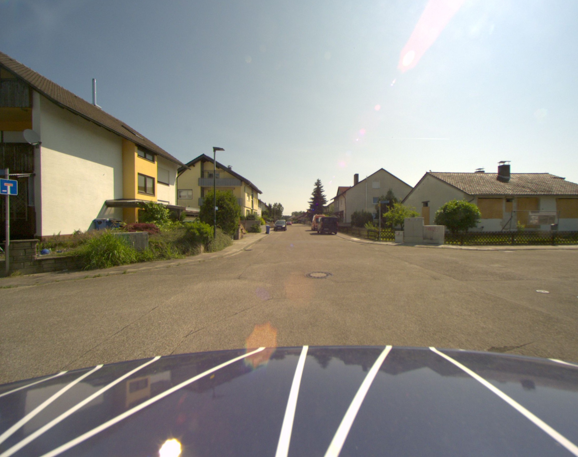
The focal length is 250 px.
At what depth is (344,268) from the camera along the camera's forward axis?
8.19 meters

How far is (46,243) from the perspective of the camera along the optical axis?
1200 cm

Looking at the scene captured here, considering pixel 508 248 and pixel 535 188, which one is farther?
pixel 535 188

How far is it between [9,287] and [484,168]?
1330 inches

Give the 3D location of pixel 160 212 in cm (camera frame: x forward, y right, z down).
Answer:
(1600, -794, -102)

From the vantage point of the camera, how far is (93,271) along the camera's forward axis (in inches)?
333

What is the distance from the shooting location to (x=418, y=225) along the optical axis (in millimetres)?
14737

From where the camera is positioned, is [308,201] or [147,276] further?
[308,201]

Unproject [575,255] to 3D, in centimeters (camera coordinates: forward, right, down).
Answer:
(1008, 1280, 119)

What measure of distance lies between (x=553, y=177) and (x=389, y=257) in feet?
81.1

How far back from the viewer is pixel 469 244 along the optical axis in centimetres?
1336

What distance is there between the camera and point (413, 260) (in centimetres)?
922

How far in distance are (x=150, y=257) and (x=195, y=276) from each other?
3.04 meters

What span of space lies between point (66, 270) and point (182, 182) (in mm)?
29418

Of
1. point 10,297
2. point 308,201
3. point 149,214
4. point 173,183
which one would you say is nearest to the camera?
point 10,297

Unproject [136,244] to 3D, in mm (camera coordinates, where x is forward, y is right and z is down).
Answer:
(9461, -5526, 577)

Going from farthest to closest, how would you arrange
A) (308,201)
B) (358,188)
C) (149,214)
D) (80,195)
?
1. (308,201)
2. (358,188)
3. (149,214)
4. (80,195)

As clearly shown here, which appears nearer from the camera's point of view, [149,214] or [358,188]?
[149,214]

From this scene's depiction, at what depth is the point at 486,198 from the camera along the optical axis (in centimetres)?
1984

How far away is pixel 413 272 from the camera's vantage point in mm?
7329

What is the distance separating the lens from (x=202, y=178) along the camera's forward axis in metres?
35.2

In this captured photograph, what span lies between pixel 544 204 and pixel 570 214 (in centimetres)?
247

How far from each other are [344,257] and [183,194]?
31.5 m
